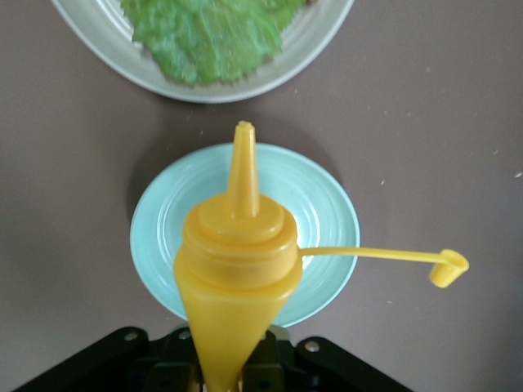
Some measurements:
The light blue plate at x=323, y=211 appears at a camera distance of 28.3 cm.
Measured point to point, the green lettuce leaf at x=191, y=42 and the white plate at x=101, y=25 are 6.5 cm apart.
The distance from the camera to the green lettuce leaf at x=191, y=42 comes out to 19.8 cm.
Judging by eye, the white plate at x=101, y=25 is 20.8 cm from the camera.
